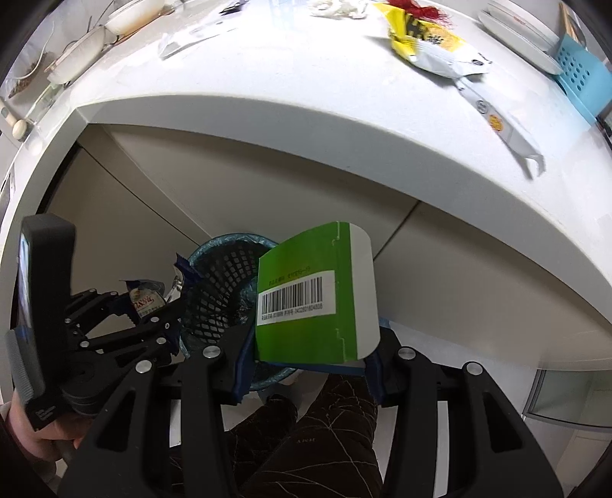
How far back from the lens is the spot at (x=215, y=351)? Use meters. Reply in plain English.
Roughly 0.075 m from the viewpoint.
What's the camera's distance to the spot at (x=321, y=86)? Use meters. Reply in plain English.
Close to 0.096 m.
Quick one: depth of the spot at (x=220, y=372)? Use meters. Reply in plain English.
About 0.069 m.
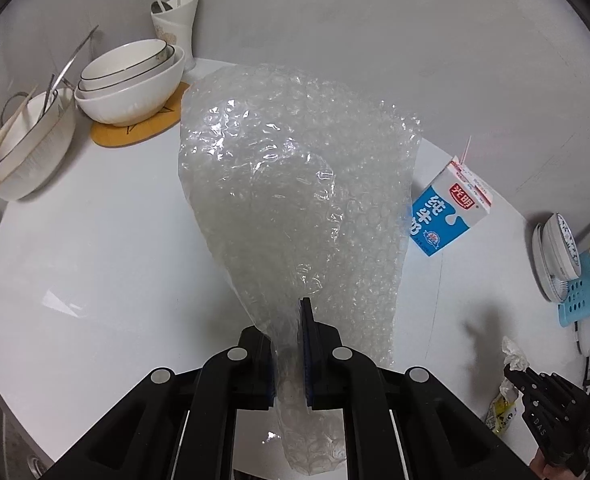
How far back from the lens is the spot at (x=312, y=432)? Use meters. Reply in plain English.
Roughly 0.103 m from the viewpoint.
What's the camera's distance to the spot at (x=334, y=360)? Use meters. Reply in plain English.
Close to 0.070 m.
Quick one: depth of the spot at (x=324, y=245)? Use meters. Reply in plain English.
About 0.131 m.
